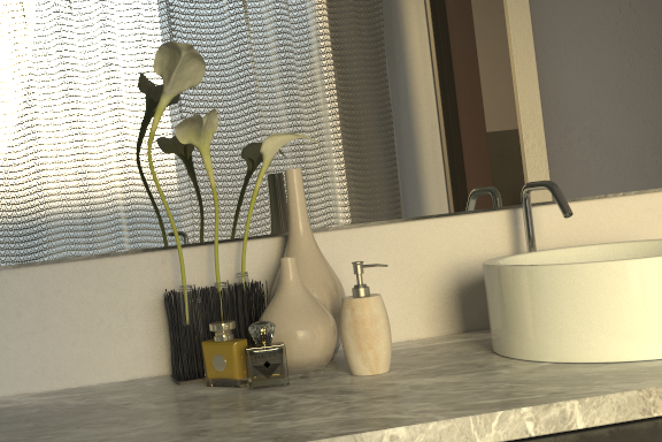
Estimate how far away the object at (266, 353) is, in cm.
141.4
